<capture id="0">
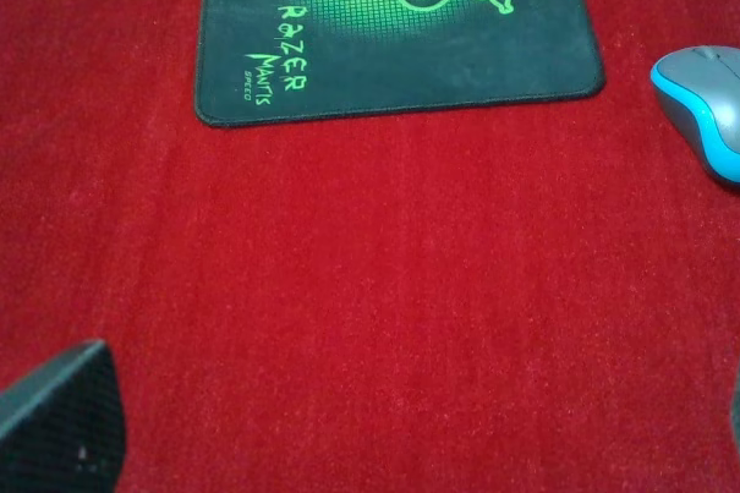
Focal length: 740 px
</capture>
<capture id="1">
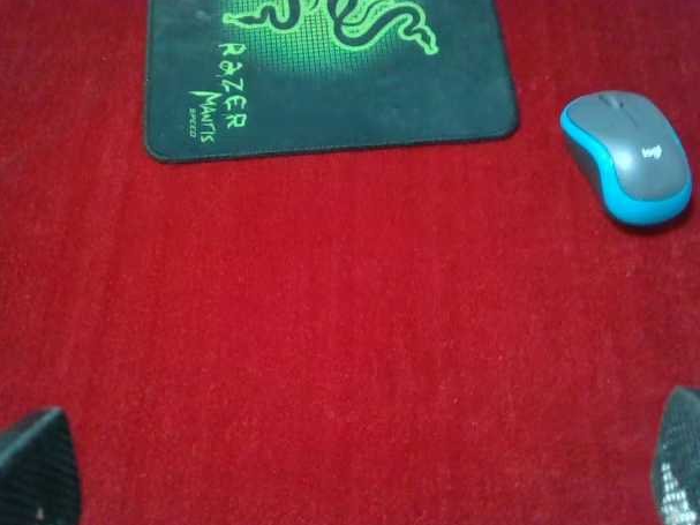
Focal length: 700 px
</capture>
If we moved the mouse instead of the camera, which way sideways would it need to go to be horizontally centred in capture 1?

Left

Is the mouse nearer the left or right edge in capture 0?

Right

